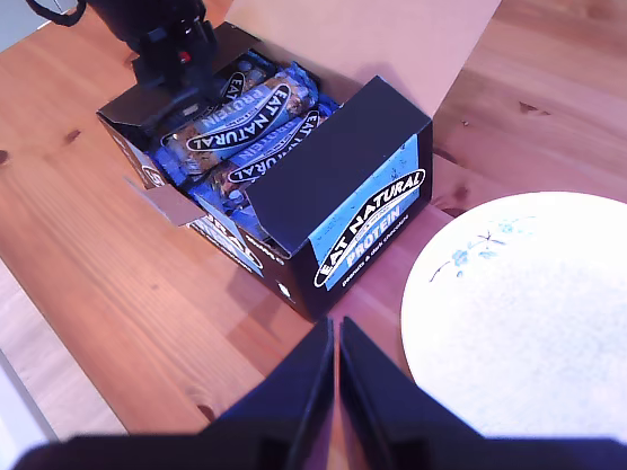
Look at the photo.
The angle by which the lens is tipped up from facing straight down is 38 deg.
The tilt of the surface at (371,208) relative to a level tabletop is 90 deg.
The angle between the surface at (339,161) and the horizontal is 12 deg.
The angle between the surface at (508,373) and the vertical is 89 deg.
